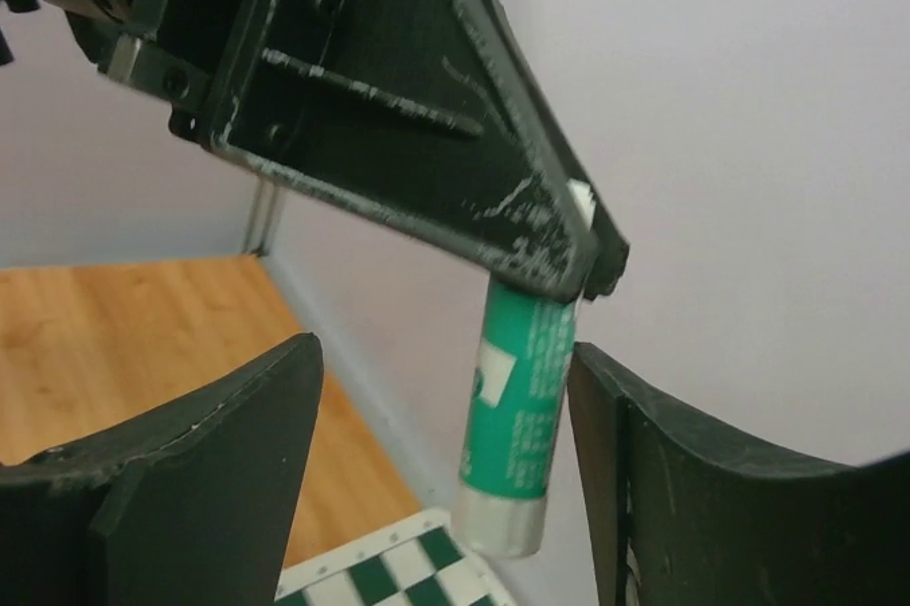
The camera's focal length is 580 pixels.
to reach the small white cap at x=498, y=524 do the jaws go right? (Y/N)
Answer: Y.
Please report the distance between the lens and the green-and-white glue stick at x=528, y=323. I need it in cm. Just the number.
Answer: 11.0
How far left or right of the fingertips is the green-and-white glue stick (cm)? Just the number. Count left as positive.
Answer: -1.8
